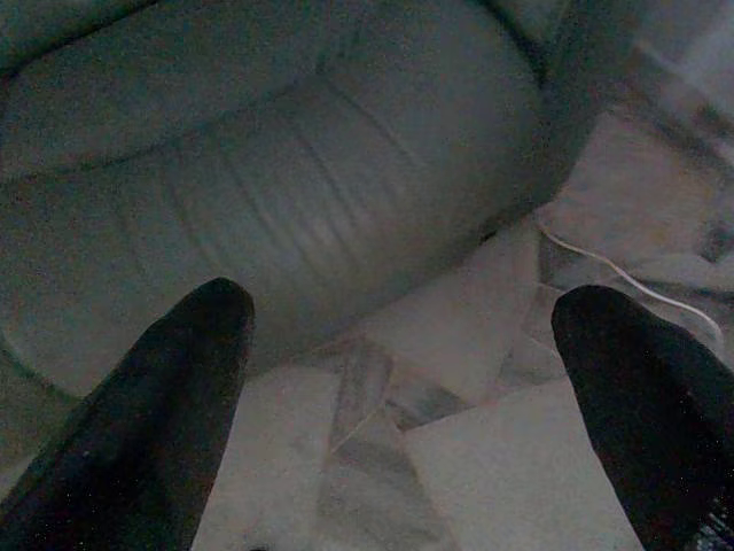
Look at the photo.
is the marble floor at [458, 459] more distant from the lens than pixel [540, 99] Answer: Yep.
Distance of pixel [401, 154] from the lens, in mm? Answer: Roughly 445 mm.
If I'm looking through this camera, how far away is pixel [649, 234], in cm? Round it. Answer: Roughly 81 cm.
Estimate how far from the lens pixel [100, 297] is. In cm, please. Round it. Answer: Roughly 43 cm.
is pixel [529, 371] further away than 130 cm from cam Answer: Nope.
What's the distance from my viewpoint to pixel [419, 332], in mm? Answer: Roughly 780 mm.
